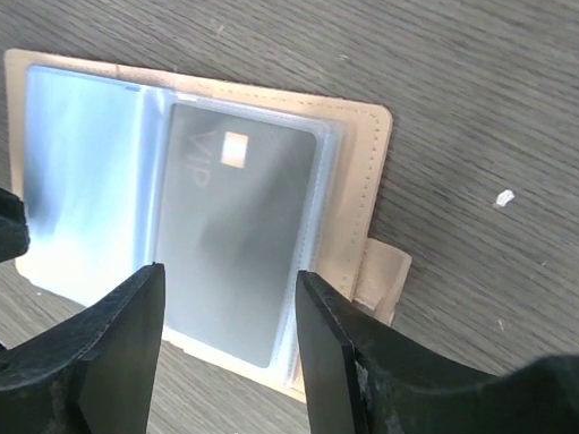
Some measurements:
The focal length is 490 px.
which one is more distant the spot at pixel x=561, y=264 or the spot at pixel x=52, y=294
The spot at pixel x=52, y=294

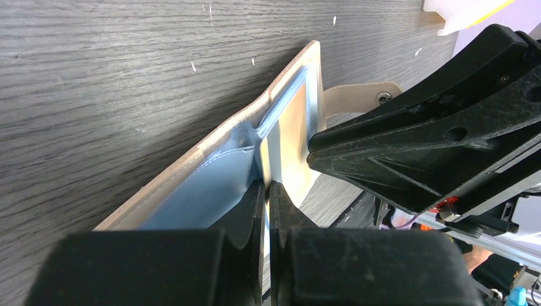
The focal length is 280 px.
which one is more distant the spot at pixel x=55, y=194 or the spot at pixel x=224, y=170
The spot at pixel x=224, y=170

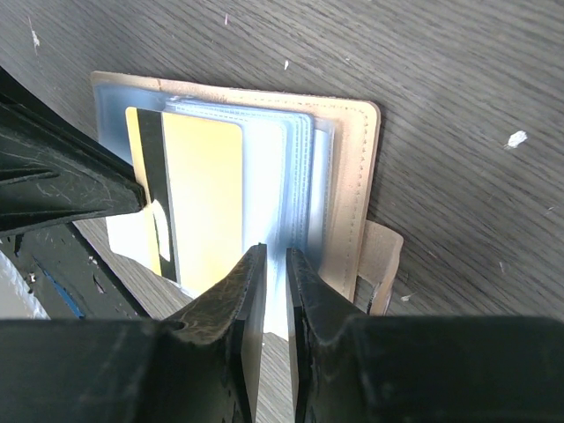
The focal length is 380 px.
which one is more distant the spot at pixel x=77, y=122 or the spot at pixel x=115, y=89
The spot at pixel x=77, y=122

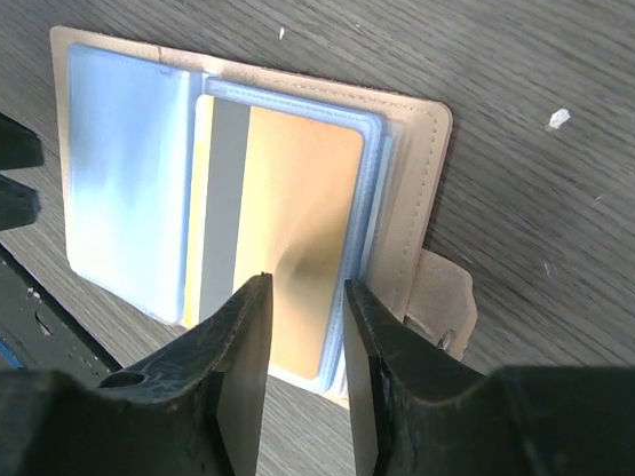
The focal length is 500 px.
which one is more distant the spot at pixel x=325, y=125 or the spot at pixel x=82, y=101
The spot at pixel x=82, y=101

